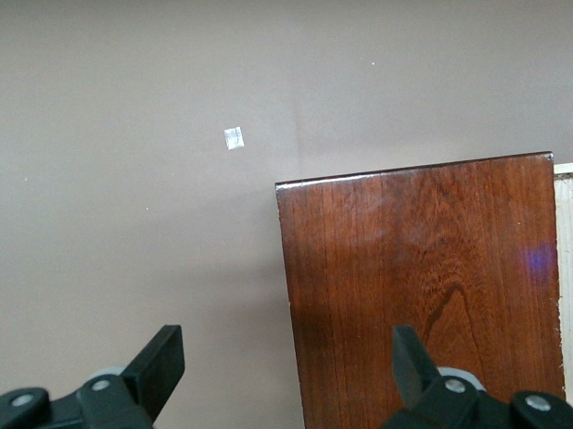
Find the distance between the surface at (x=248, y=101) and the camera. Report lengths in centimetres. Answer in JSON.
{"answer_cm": 53.7}
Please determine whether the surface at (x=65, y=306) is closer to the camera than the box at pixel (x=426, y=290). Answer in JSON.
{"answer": false}
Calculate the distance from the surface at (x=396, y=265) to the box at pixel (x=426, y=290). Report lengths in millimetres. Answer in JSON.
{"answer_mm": 37}
